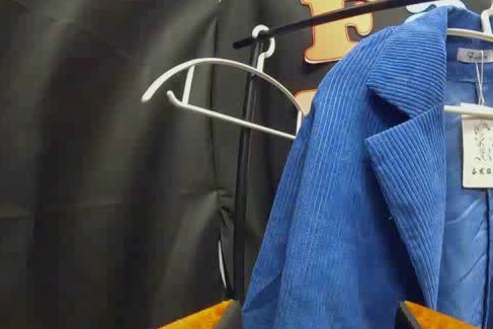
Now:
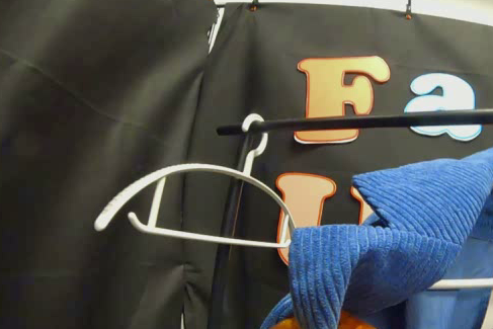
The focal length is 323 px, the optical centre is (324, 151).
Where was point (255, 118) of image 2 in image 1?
[262, 28]
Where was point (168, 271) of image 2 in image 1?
[204, 197]
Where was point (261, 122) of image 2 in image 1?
[267, 30]
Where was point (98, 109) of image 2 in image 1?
[129, 55]
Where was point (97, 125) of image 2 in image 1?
[129, 67]
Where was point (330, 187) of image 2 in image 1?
hidden
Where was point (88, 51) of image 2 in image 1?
[114, 7]
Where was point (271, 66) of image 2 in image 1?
[277, 3]
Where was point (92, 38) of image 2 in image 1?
out of view
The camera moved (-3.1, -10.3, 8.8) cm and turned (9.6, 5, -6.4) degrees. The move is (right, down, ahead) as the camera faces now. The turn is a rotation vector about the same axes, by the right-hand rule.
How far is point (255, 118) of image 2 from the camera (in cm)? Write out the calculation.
Same point in image 1: (262, 28)
Lens distortion: too large to triangulate
Estimated depth ≈ 40.1 cm
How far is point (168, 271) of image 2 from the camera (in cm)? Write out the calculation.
Same point in image 1: (204, 197)
Lens distortion: too large to triangulate
Estimated depth ≈ 71.7 cm
